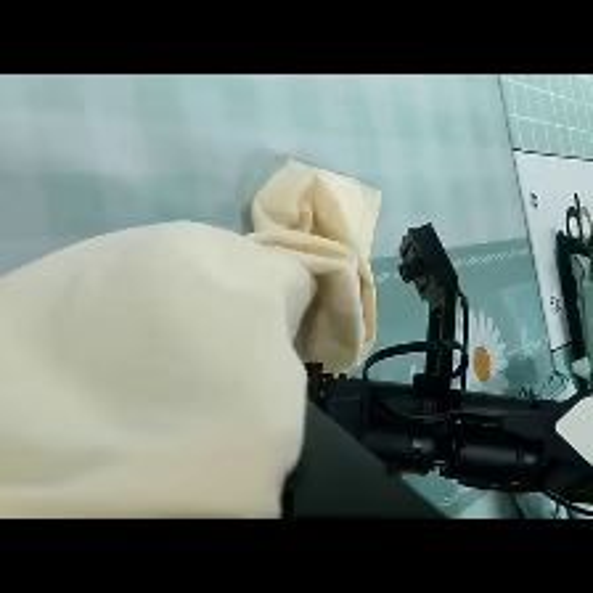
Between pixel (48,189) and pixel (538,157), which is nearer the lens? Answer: pixel (48,189)
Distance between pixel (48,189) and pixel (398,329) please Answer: 346 millimetres
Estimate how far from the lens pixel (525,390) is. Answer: 750 millimetres
